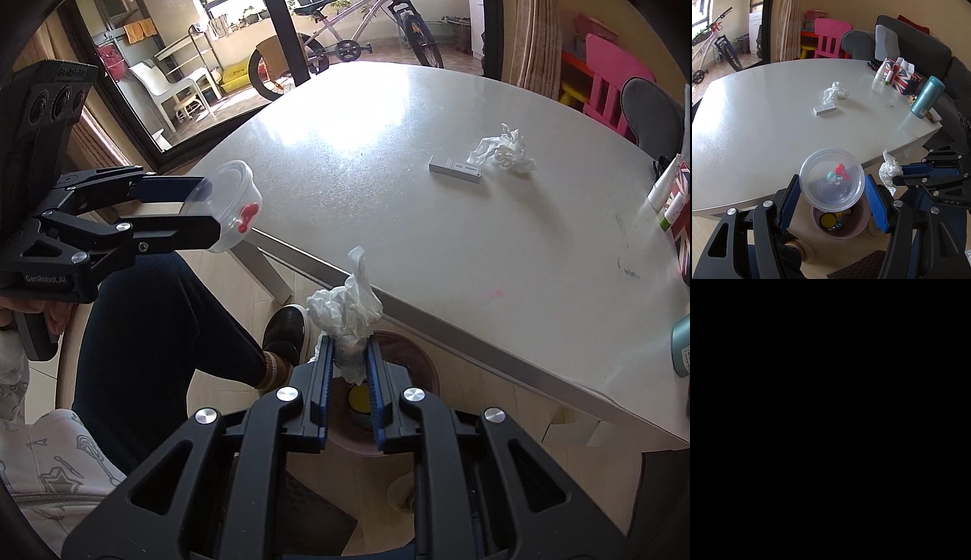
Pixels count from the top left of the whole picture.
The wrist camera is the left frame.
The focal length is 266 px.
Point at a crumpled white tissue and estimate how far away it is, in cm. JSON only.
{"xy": [345, 310], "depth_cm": 11.6}
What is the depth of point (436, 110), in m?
0.326
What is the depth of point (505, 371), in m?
0.176
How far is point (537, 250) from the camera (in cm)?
19.1
